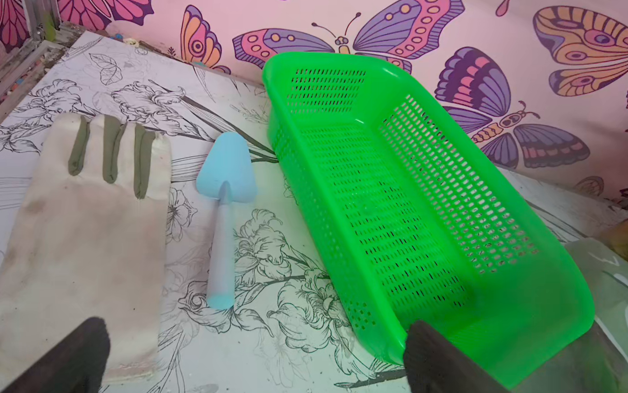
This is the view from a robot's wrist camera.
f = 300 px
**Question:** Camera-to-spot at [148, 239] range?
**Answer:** About 279 mm.

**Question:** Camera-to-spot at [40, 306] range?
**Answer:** About 216 mm.

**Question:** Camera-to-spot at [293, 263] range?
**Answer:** About 347 mm.

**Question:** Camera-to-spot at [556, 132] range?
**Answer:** About 644 mm.

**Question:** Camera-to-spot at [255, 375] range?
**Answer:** About 276 mm.

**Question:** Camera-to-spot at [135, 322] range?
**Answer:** About 246 mm.

